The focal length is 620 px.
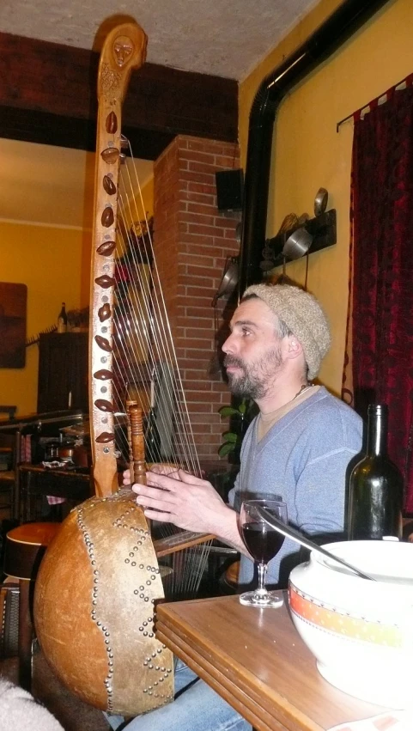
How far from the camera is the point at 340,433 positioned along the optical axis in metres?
1.40

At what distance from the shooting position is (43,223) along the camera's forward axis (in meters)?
6.54

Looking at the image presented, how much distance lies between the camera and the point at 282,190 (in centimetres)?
335

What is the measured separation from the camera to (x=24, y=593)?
2506 mm

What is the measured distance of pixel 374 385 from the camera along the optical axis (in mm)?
2367

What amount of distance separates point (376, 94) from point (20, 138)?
7.38ft

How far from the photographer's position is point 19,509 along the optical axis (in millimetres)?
3797

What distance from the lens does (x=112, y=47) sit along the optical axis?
4.25 ft

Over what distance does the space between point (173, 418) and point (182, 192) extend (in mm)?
1374

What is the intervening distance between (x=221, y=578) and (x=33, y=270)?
4.98 m

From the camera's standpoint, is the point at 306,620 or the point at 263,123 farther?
the point at 263,123

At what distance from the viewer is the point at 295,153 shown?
3.21m

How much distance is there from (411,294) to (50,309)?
5.03 metres

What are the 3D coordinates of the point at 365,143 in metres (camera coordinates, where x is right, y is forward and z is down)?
(0.64, 2.48, -0.89)

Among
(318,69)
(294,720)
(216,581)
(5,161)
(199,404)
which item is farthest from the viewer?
(5,161)

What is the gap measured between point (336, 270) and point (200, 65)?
165 centimetres

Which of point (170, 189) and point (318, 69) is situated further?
point (170, 189)

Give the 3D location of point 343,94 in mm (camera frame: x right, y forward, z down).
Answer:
(618, 2781, -1221)

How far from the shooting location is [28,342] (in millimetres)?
6457

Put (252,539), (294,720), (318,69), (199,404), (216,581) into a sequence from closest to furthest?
(294,720) < (252,539) < (216,581) < (318,69) < (199,404)

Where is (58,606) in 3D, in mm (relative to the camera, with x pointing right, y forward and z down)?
(-266, 1112, 433)

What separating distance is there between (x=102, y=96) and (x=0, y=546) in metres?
3.28

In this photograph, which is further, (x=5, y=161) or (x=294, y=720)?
(x=5, y=161)
